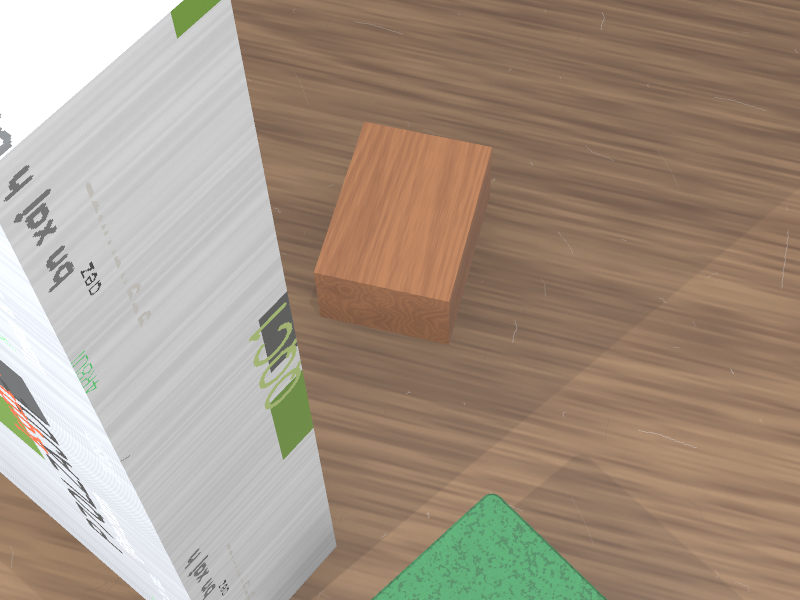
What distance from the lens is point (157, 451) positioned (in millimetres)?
337

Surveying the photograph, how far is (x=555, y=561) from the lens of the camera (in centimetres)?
46.1

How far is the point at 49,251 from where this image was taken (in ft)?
0.828

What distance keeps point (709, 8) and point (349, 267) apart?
209 mm

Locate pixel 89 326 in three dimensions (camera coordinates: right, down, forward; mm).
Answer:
(-60, 5, 279)

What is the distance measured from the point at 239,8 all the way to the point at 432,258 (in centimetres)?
17.0

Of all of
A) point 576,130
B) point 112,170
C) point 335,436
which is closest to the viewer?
point 112,170

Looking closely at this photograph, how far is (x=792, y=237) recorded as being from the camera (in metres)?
0.558

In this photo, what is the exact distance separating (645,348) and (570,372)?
0.098 ft

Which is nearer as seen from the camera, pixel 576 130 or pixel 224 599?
pixel 224 599

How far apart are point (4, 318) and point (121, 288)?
0.031 metres

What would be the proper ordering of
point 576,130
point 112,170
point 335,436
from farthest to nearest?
point 576,130 > point 335,436 > point 112,170

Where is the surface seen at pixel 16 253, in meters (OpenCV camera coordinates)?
(-0.065, -0.008, 0.245)

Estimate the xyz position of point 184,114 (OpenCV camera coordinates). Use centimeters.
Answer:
(-3.9, -3.4, 26.2)

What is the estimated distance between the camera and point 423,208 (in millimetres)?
529

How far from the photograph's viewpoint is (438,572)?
1.509 ft

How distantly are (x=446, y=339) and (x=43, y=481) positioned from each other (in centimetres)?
16.0

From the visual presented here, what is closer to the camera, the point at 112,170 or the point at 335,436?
the point at 112,170

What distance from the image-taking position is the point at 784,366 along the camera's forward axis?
0.531 m

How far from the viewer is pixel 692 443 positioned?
0.518 m

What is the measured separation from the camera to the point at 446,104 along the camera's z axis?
59.3 cm
